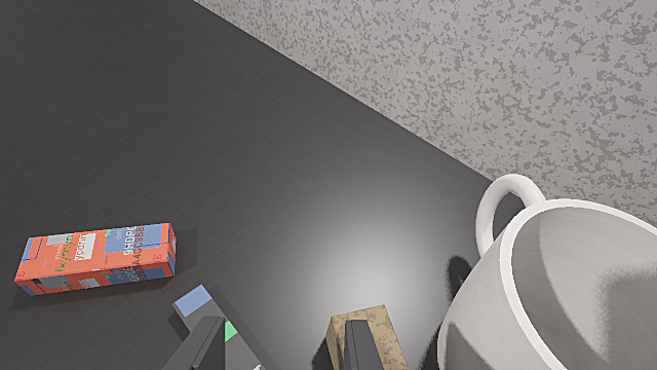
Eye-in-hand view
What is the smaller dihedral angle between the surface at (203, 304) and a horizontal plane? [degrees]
0°
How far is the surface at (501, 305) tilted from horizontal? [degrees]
90°
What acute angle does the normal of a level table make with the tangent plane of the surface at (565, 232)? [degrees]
1°
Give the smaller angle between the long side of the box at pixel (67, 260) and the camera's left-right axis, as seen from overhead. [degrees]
13°
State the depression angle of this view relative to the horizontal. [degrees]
49°
